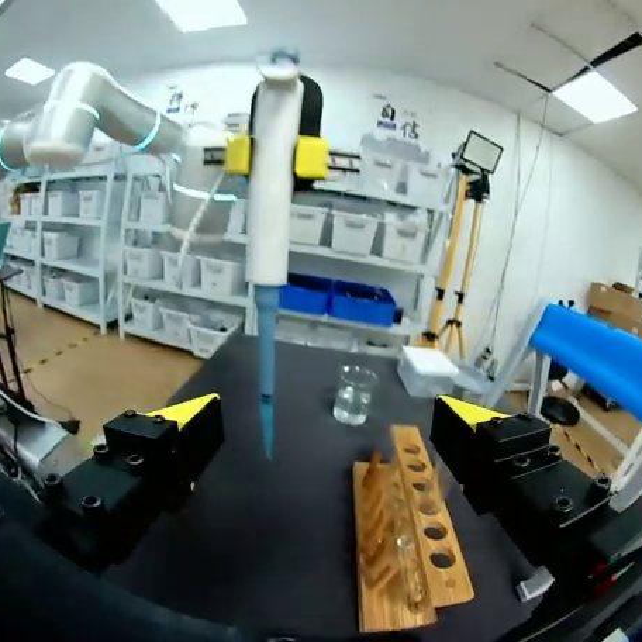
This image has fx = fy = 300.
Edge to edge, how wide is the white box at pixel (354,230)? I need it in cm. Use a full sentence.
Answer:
The white box at pixel (354,230) has a width of 23.8cm.
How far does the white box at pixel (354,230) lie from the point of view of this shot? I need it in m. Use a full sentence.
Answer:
From where the picture was taken, the white box at pixel (354,230) is about 1.755m away.
